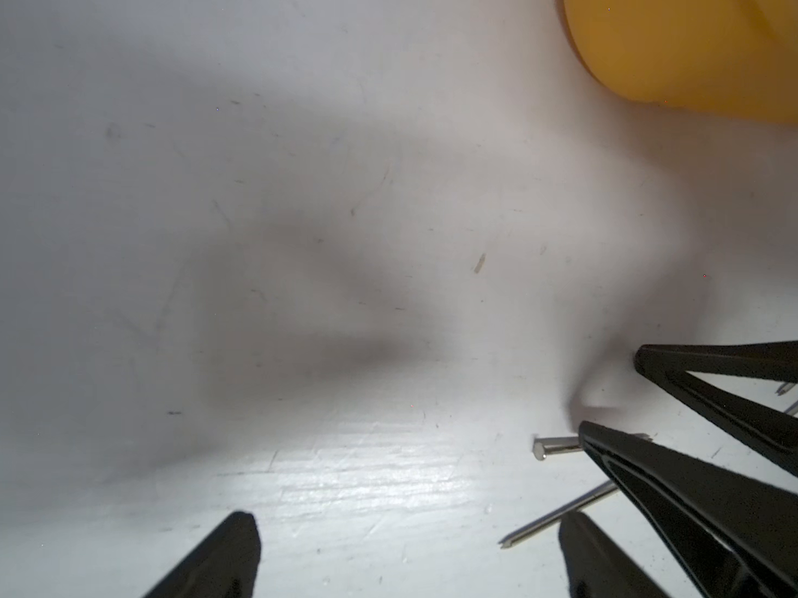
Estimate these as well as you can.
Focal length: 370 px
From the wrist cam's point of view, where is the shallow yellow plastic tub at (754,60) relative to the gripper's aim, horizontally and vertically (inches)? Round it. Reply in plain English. That's 4 inches to the right and 4 inches up.
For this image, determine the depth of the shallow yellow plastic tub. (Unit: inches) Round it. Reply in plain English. Estimated at 4 inches.
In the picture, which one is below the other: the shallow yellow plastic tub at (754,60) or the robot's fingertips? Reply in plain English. The robot's fingertips appear below the shallow yellow plastic tub at (754,60) in the picture.
